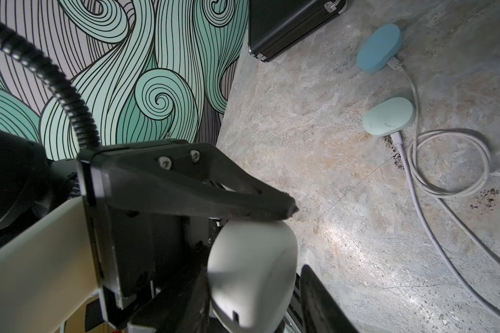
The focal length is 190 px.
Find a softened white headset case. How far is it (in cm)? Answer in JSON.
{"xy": [250, 264], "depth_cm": 7.8}
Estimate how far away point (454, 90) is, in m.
0.238
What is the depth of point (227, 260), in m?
0.080
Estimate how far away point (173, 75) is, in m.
0.554
